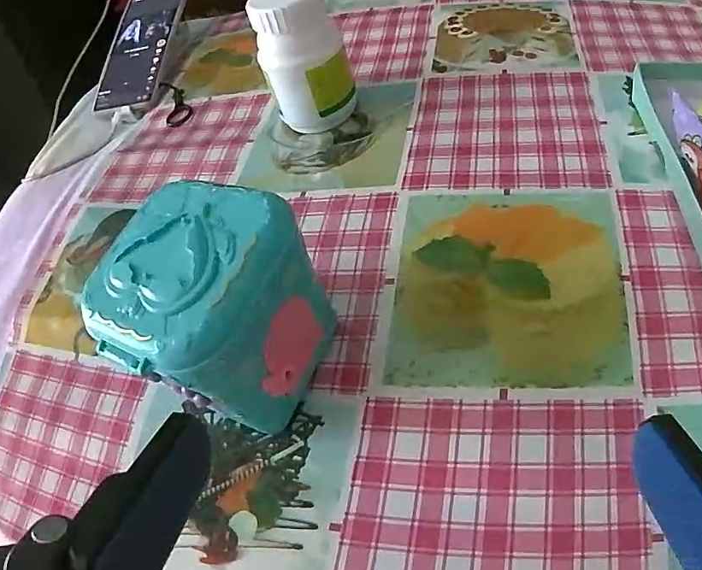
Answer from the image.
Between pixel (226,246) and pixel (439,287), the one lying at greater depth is pixel (439,287).
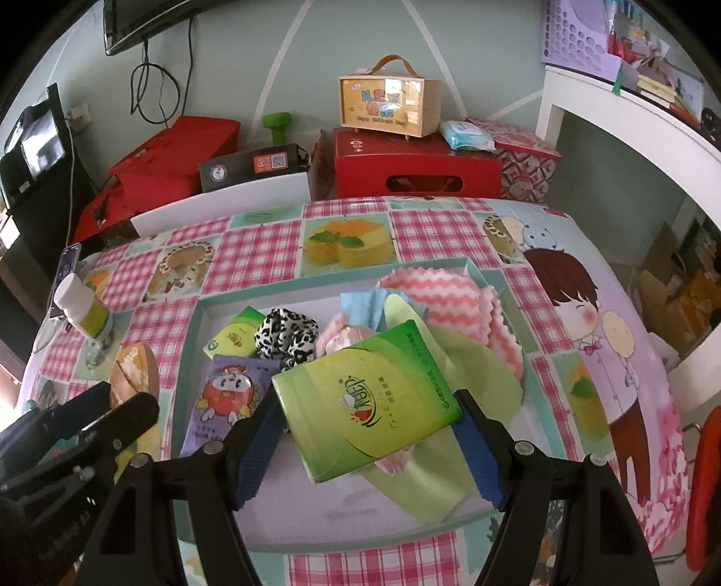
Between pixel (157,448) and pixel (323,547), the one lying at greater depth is pixel (157,448).
